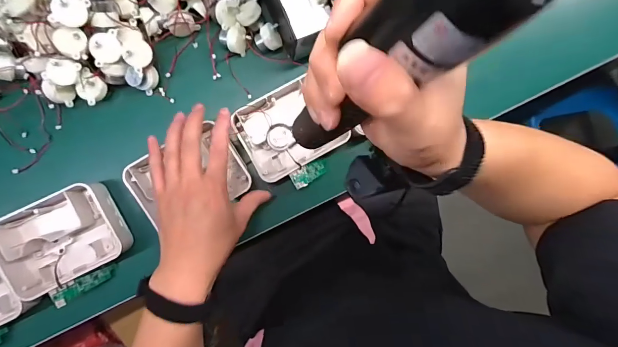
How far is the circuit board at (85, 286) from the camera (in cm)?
40.0
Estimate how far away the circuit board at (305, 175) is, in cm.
42.2
